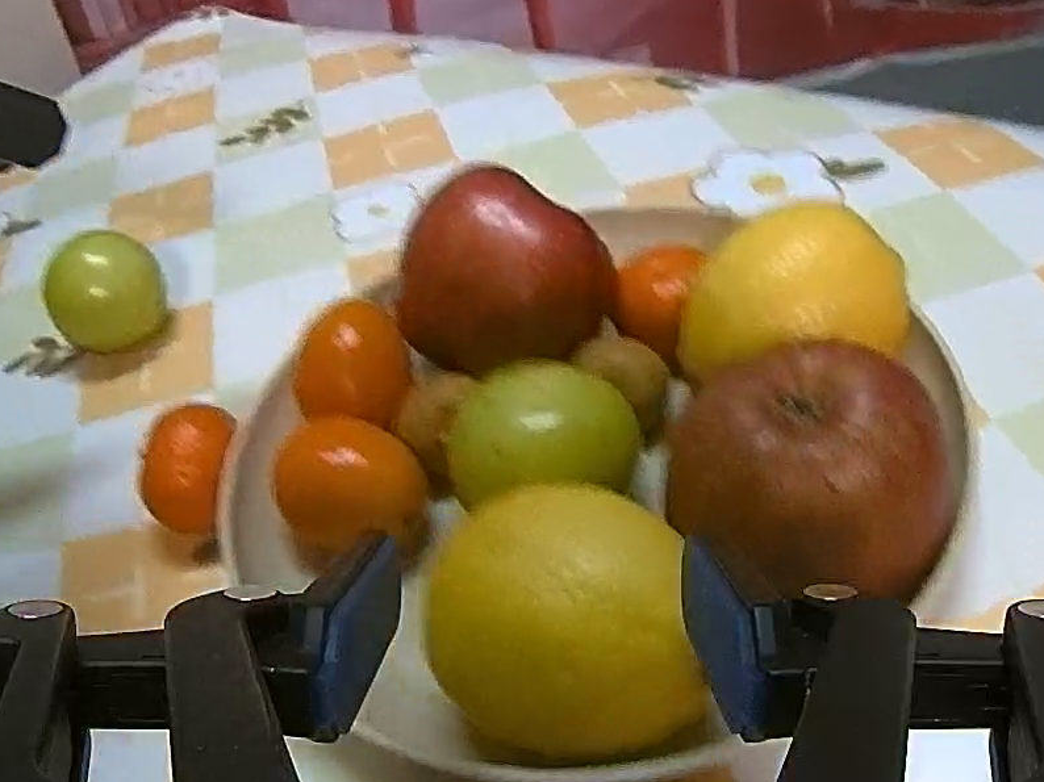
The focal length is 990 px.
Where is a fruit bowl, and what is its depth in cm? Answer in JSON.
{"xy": [405, 719], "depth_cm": 20.2}
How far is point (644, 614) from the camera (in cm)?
17.3
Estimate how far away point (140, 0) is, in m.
0.804
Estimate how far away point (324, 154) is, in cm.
44.4
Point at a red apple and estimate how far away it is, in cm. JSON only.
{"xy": [508, 280], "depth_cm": 26.0}
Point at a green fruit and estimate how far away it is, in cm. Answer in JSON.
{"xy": [537, 422], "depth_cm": 22.7}
